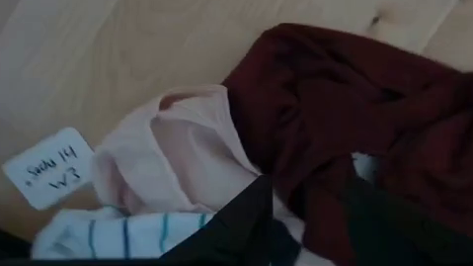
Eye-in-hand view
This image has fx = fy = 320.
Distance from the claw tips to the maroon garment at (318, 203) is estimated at eight centimetres.
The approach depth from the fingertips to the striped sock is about four centimetres.
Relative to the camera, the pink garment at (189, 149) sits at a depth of eighteen centimetres.
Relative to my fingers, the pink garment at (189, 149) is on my left.
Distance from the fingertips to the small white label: eighteen centimetres.
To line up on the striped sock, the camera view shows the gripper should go down.
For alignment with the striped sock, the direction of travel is left.
